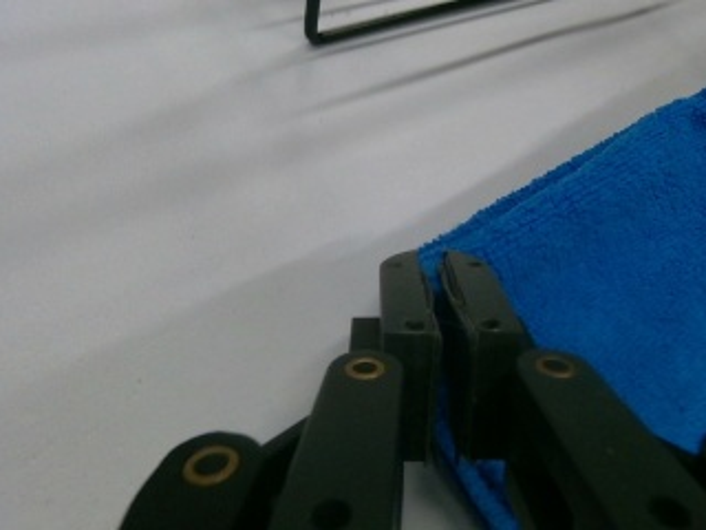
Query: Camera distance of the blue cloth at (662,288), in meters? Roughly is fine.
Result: Maybe 0.12 meters.
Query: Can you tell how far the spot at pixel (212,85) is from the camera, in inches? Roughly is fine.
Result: It's about 6 inches away.
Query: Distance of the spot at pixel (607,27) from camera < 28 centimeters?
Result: Yes
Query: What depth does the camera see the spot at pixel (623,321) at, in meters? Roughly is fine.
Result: I'd estimate 0.12 meters.
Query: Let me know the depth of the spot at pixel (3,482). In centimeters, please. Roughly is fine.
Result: Close to 9 centimeters.
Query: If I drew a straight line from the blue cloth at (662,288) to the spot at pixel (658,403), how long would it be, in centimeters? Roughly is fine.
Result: Somewhere around 4 centimeters.
